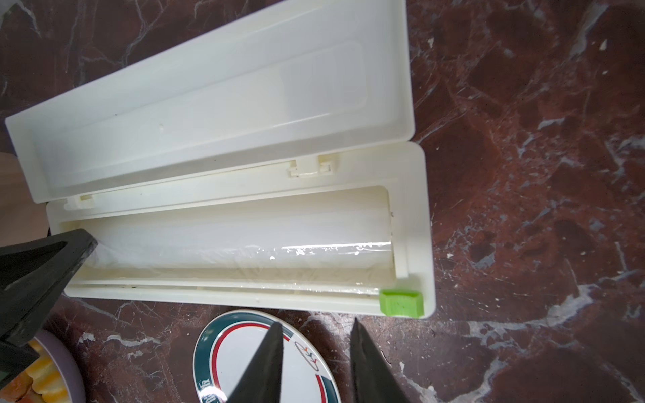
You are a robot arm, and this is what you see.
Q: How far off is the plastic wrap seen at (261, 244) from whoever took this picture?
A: about 159 mm
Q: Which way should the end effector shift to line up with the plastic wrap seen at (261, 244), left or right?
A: left
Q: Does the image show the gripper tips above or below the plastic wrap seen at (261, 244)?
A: below
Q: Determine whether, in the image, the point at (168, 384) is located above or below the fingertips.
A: below
